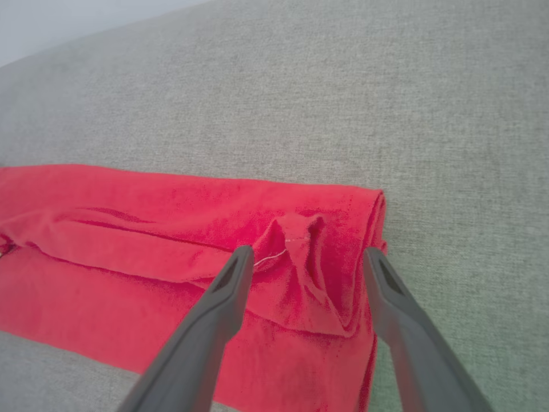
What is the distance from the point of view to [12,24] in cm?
56.9

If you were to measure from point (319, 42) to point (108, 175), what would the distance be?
0.612 feet

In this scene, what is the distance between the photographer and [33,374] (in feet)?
0.67

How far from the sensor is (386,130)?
0.529 ft

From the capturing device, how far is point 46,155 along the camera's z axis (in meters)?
0.28

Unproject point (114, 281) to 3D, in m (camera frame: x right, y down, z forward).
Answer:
(-0.100, 0.047, 0.184)

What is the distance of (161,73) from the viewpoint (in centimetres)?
26.5

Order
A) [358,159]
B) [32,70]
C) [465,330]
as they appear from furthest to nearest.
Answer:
[32,70]
[358,159]
[465,330]

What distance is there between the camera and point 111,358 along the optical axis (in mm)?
172

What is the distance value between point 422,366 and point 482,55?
0.19m

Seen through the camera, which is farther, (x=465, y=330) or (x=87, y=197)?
(x=87, y=197)

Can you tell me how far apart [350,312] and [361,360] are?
0.068ft

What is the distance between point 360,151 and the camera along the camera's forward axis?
16.2 cm

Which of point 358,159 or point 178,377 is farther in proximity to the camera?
point 358,159

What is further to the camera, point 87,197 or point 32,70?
point 32,70

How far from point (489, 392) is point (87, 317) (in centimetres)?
22.0

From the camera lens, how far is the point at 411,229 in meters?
0.14

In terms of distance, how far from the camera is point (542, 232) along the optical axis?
0.12m

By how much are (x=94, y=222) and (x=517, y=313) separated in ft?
0.81

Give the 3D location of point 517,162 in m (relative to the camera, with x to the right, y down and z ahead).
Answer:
(0.124, -0.022, 0.130)

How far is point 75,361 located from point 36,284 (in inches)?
2.40

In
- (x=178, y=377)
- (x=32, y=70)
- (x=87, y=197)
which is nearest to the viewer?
(x=178, y=377)

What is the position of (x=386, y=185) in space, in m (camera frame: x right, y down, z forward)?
(0.062, -0.011, 0.150)
